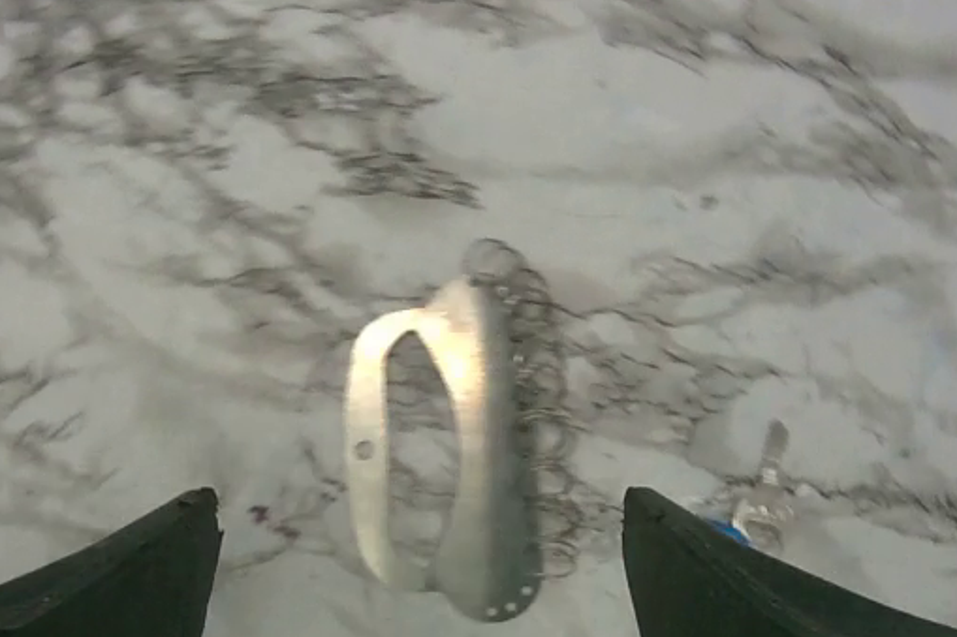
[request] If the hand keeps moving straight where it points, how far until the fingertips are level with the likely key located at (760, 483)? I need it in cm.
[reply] Around 10 centimeters
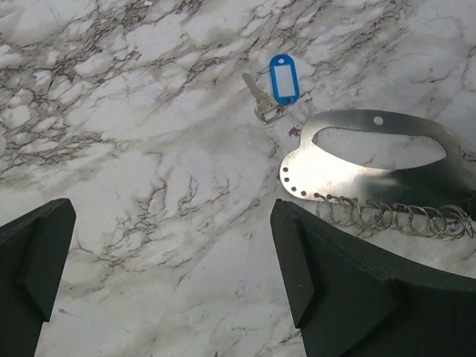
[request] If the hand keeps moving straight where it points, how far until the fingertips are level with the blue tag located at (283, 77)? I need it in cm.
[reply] Around 18 centimeters
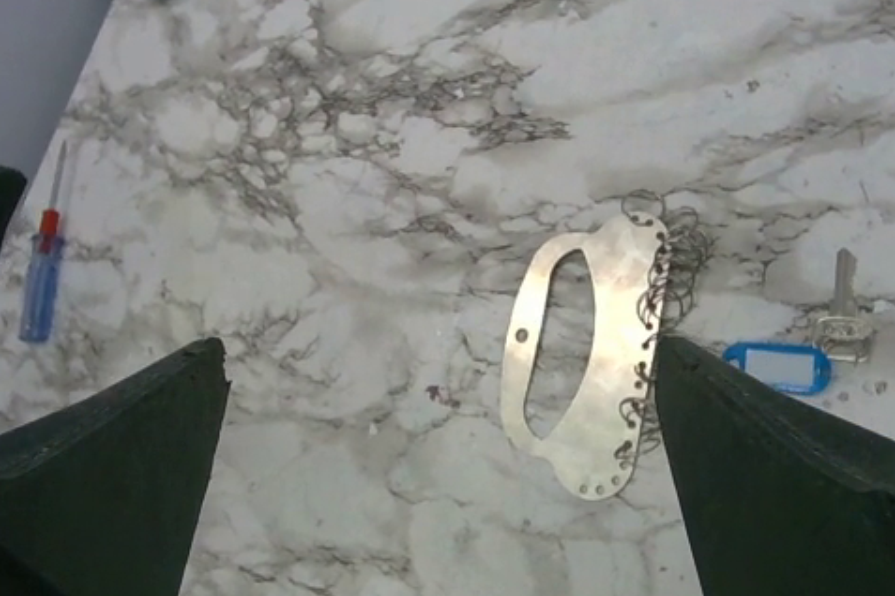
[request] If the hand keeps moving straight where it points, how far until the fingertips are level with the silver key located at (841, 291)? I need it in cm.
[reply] Around 13 centimeters
